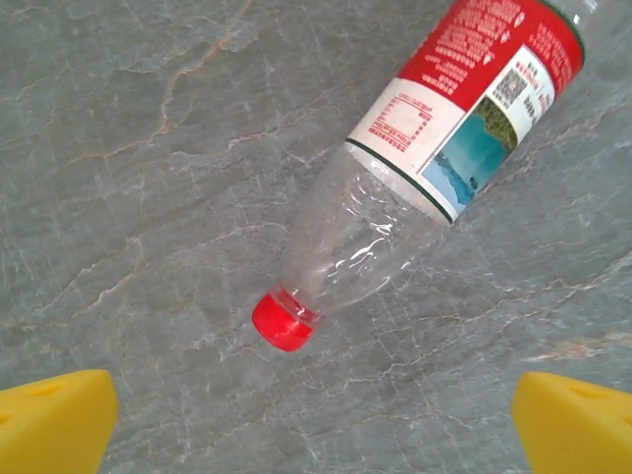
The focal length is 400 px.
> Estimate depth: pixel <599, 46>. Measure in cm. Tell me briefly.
The estimated depth of pixel <599, 46> from the camera is 21.2 cm.
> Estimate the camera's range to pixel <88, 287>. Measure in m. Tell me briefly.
Pixel <88, 287> sits 0.270 m from the camera.
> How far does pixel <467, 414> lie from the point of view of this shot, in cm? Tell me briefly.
From the lens, pixel <467, 414> is about 21.8 cm away.
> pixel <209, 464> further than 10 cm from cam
yes
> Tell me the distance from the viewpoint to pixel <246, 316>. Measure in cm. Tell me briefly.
Along the camera's viewing axis, pixel <246, 316> is 24.6 cm out.
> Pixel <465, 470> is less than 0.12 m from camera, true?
no
